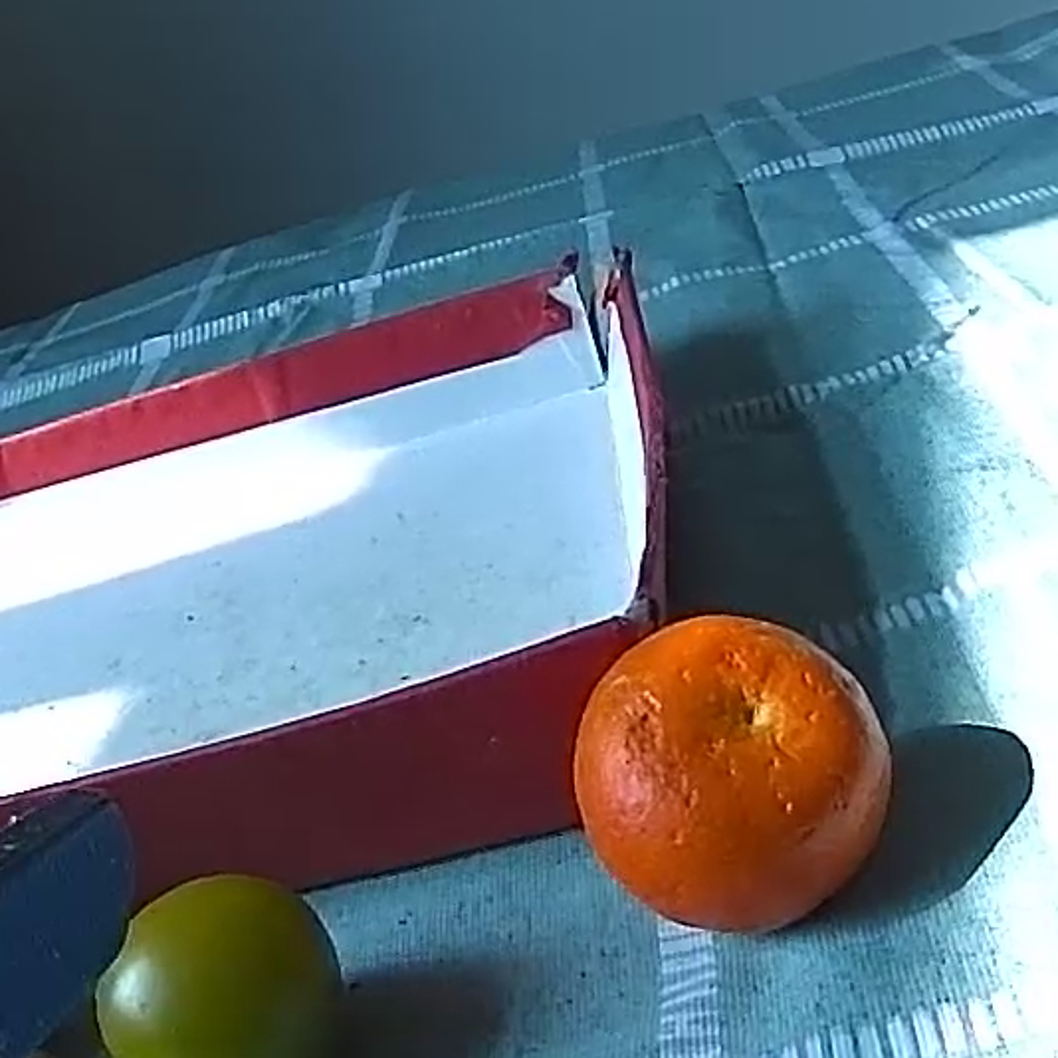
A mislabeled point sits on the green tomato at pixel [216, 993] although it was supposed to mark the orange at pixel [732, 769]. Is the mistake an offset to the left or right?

Left

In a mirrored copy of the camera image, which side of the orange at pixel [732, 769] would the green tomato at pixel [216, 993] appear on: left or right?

Right

